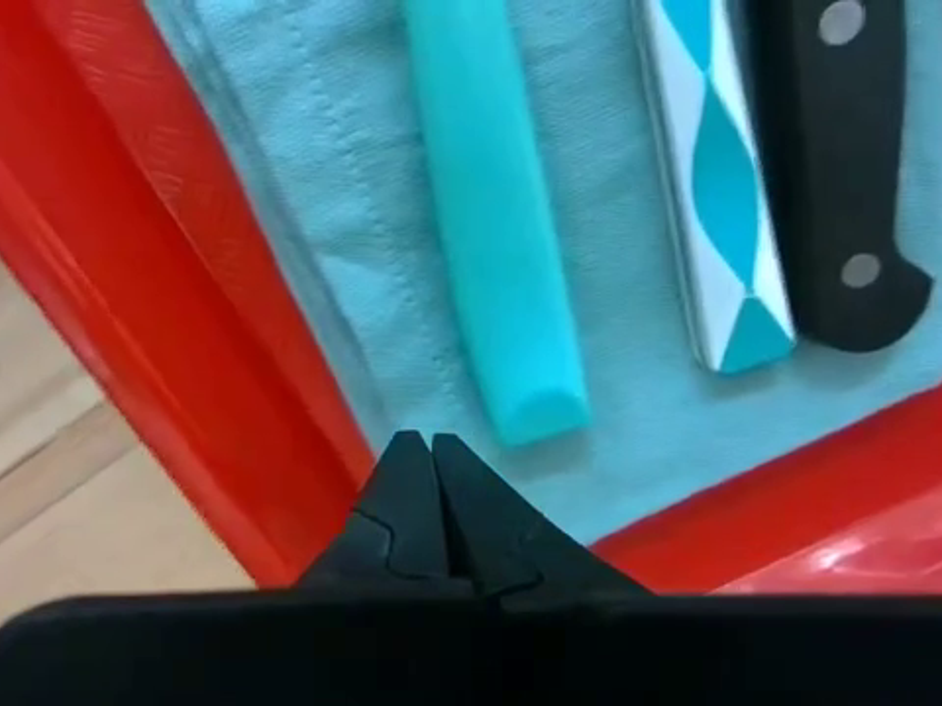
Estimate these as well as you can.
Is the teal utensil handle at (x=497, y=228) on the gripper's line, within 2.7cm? no
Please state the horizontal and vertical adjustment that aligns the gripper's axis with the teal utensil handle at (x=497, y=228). right by 1.0cm; up by 3.9cm
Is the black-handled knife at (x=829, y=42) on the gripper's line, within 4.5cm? no
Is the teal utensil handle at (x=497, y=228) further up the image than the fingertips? yes
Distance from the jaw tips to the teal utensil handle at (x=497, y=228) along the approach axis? 1.3cm
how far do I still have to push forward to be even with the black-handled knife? 1.4cm
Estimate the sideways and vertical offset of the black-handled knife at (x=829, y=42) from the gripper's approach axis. right by 6.1cm; up by 6.8cm
